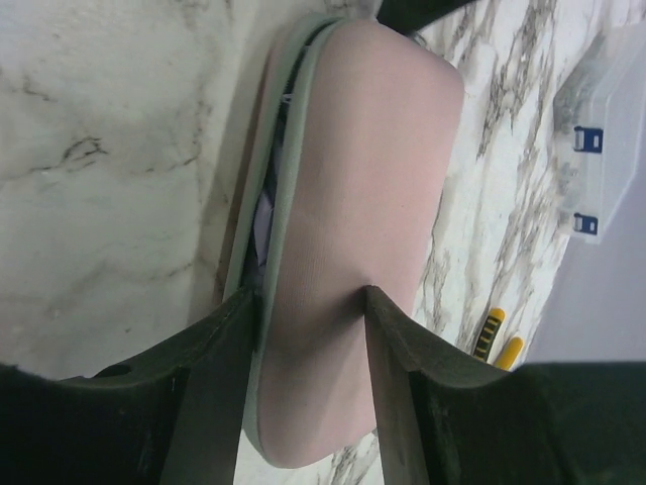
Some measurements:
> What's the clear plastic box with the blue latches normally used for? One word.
Storage
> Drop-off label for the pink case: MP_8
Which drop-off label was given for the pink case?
The pink case goes to MP_8.
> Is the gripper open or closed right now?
It's open, with a gap between the two black fingers.
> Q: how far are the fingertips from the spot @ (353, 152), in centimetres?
5.5 cm
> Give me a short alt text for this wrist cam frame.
Gripper over a pink zip case on marble
